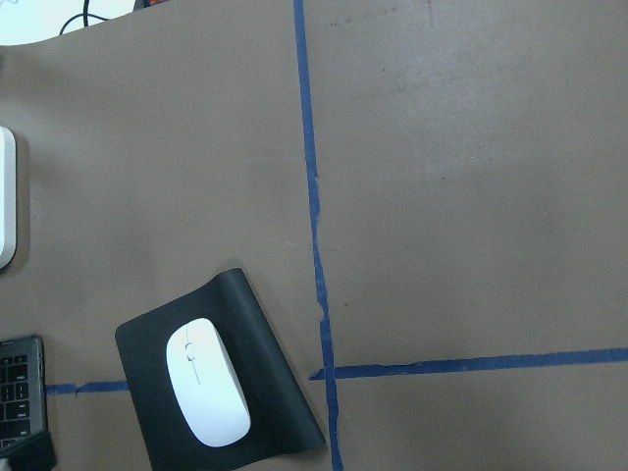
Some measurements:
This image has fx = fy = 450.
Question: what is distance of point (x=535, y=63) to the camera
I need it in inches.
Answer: It's 15.1in away.

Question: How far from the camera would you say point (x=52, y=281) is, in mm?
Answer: The camera is 490mm from point (x=52, y=281).

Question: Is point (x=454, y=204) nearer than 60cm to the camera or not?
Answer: yes

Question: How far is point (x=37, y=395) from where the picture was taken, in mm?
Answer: That's 463mm.

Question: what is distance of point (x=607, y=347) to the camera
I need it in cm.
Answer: Its depth is about 34.2cm.

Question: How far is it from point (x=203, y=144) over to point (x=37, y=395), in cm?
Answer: Approximately 30.8cm.

